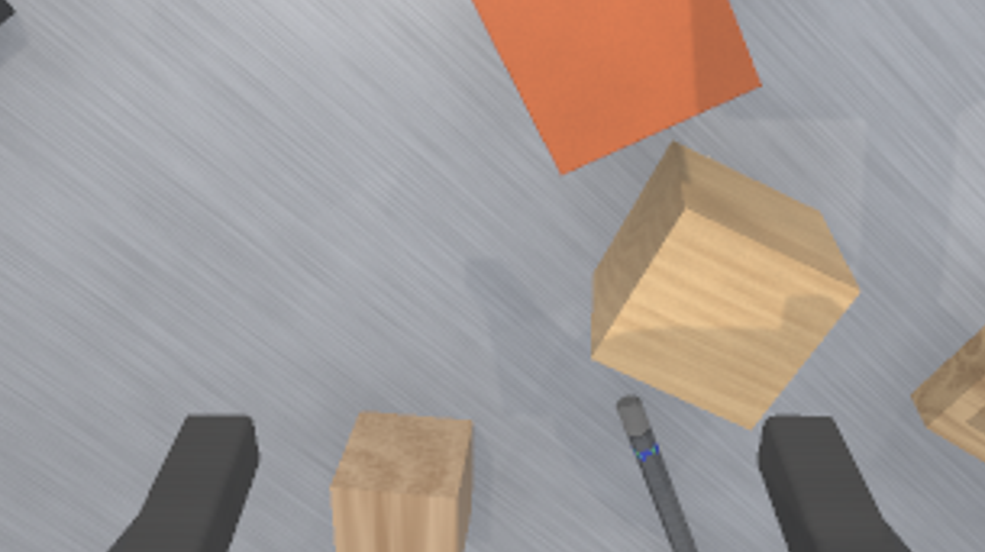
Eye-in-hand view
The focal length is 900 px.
Horizontally, the block near (715, 288) is offset from the gripper to the right.
To line up with the cube near (611, 17), the gripper must shift right.
To line the gripper up with the cube near (402, 501) in its own frame, it must move 9.2cm down.
To grasp the pencil near (673, 518), the jaws have to slide right.
